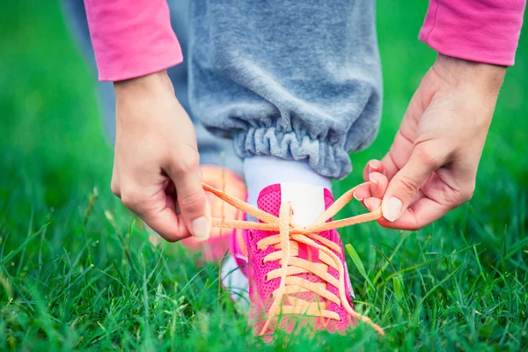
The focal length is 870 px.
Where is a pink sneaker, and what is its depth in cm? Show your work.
Location: (297, 259)
Edge pixels: (280, 185), (315, 327)
Span in pixels = sqrt((315 - 280)**2 + (327 - 185)**2) = 146 px
True span ~ 12.3 cm
Depth = focal length * true span / span in pixels = 870 * 12.3 / 146 = 73.3 cm
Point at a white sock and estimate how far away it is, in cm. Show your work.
Location: (278, 174)
Edge pixels: (244, 175), (330, 179)
Span in pixels = sqrt((330 - 244)**2 + (179 - 175)**2) = 86 px
True span ~ 7.6 cm
Depth = focal length * true span / span in pixels = 870 * 7.6 / 86 = 76.9 cm
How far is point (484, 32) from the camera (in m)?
0.682
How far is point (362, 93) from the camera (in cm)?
76.0
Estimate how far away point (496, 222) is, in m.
0.916
